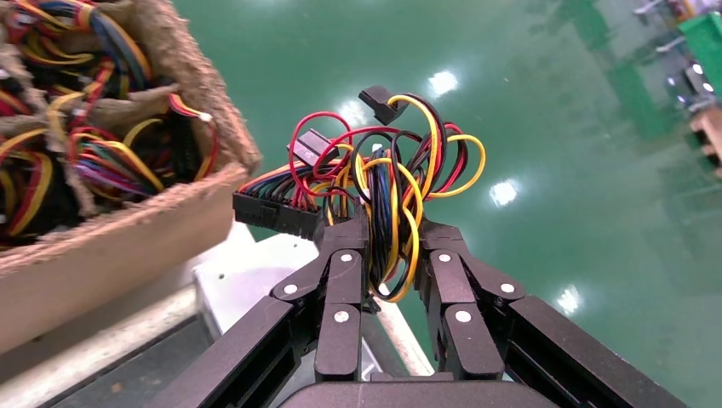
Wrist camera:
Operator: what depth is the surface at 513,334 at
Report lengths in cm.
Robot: 9.5 cm.
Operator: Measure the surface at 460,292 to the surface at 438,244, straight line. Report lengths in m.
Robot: 0.028 m.
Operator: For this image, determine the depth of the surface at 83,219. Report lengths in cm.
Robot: 26.7 cm.
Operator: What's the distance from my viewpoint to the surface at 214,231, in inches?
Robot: 14.4 in.
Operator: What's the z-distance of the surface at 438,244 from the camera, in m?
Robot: 0.124 m.
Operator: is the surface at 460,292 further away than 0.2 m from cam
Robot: Nope.
